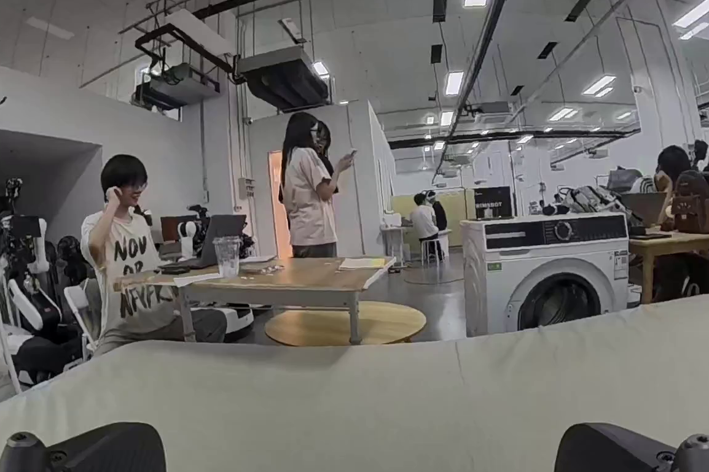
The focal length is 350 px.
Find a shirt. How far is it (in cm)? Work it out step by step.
Location: (311, 215)
Endpoints: (304, 148), (311, 245)
Size in the image = sqrt((311 - 304)^2 + (245 - 148)^2) = 97 px
Real size: about 65.8 cm
Depth = focal length * real size / size in the image = 350 * 65.8 / 97 = 237.4 cm
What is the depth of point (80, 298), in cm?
144.9
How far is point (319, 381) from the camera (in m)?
0.68
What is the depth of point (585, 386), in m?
0.50
